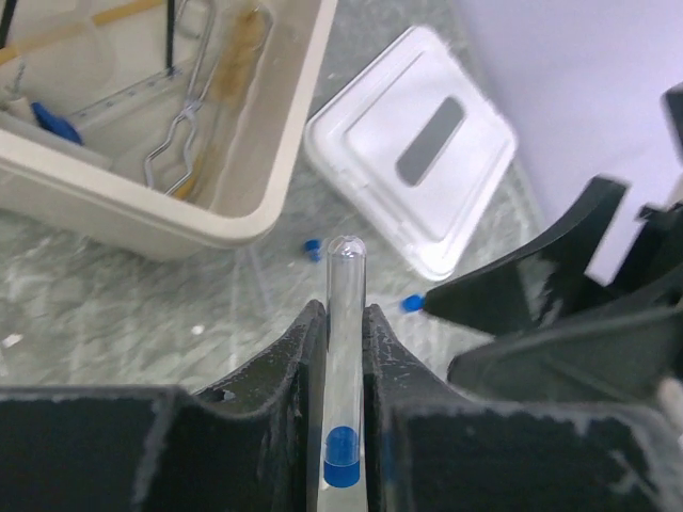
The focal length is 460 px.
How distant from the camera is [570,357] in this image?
160 mm

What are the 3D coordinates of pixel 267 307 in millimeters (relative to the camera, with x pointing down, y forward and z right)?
(43, 385, -61)

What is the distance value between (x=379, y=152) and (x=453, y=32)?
28.8cm

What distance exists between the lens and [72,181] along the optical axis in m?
0.199

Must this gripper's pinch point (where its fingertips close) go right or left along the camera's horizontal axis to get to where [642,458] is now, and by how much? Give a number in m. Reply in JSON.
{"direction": "right", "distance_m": 0.019}

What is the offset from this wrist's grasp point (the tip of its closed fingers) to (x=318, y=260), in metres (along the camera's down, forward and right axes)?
(-0.014, 0.273, -0.022)

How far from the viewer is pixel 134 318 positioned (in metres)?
0.332

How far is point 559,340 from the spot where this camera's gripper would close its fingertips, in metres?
0.077

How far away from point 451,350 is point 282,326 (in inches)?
7.59

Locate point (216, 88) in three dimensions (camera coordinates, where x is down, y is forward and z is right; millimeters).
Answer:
(-135, 375, -100)

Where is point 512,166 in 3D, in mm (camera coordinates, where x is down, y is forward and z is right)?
(-124, 628, 238)

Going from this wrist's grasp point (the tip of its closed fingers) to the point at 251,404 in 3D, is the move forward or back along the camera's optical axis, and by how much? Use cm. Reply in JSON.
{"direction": "back", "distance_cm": 7.6}

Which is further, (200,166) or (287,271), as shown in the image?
(287,271)

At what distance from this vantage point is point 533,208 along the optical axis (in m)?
0.628

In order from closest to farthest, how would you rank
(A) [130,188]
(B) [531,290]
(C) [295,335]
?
(C) [295,335] → (A) [130,188] → (B) [531,290]

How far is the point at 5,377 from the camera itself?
0.286 m

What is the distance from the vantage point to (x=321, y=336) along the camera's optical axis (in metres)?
0.119

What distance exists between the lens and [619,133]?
568 mm

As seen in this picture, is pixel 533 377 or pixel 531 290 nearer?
pixel 533 377

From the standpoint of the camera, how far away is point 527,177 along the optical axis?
68.4cm

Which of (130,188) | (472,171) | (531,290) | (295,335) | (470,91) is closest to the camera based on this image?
(295,335)

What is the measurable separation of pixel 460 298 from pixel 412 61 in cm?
40.5

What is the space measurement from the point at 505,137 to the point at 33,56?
1.695ft

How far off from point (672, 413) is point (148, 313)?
31.4 cm

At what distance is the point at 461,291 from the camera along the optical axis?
0.772 feet

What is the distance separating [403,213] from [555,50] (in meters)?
0.354

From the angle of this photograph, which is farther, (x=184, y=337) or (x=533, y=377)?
(x=184, y=337)
